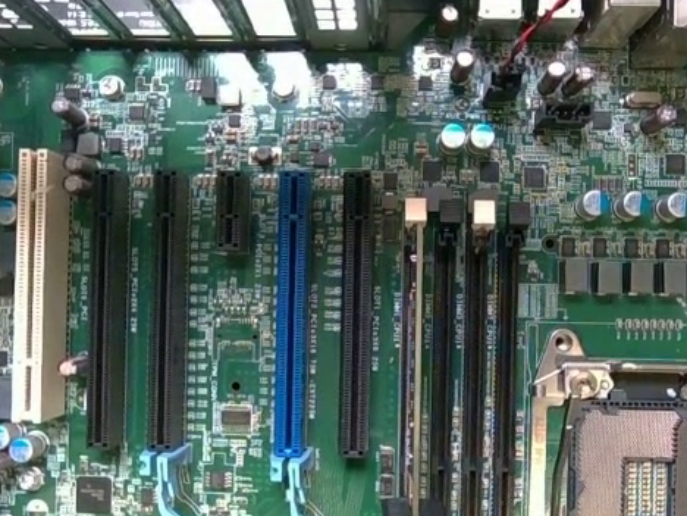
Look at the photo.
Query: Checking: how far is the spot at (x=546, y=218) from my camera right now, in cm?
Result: The camera is 18.9 cm from the spot at (x=546, y=218).
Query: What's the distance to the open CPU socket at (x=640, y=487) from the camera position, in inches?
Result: The camera is 7.0 in from the open CPU socket at (x=640, y=487).
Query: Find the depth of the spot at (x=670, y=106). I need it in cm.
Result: It's 17.7 cm away.
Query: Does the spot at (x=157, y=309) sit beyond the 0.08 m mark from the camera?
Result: yep
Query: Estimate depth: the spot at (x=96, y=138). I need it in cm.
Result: Roughly 20.0 cm.
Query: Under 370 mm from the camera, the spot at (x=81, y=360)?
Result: yep
